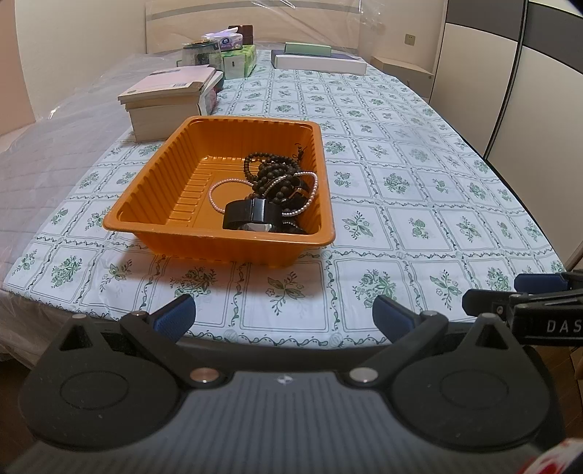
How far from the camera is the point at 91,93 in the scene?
2.777ft

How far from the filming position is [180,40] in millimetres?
1550

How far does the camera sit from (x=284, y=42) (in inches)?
63.08

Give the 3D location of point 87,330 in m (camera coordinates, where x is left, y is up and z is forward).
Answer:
(0.064, -0.032, 0.067)

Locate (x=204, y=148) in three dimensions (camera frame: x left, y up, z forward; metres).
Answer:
(0.132, 0.136, 0.415)

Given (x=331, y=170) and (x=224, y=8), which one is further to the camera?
(x=224, y=8)

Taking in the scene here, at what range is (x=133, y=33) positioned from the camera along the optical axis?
1312 mm

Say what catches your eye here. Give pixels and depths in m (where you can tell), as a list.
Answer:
- orange plastic tray (145, 204): 0.268 m
- pale box (171, 98): 0.433 m
- pearl strand (218, 186)
- black bangle (251, 215)
- jar (199, 54): 0.612 m

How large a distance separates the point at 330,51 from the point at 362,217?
97.5cm

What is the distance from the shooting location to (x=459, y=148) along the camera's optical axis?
539mm

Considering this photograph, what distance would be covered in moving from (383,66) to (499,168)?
1.02 meters

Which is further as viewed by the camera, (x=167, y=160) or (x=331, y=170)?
(x=331, y=170)

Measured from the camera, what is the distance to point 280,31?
5.096ft

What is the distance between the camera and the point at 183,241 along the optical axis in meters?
0.23

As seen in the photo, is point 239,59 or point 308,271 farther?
point 239,59

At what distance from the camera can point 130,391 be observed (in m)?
0.05

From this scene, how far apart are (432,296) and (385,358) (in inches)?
8.81

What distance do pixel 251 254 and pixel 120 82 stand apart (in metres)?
1.17
